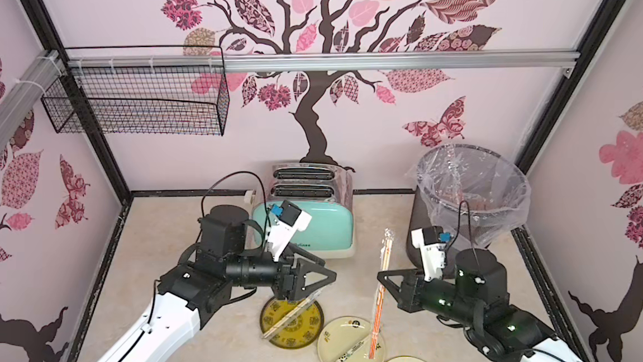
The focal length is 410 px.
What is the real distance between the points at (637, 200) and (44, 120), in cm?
122.8
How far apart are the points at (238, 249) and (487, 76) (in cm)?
80.6
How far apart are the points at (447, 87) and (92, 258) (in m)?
1.025
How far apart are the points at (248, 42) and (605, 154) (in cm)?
84.3
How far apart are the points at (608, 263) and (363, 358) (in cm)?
54.2
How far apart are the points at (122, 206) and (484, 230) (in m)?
1.035
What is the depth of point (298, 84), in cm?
101.5
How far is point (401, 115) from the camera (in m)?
1.092
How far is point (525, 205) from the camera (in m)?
0.849
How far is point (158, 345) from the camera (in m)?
0.485
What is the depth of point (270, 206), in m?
0.626
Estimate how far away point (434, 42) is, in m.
0.942
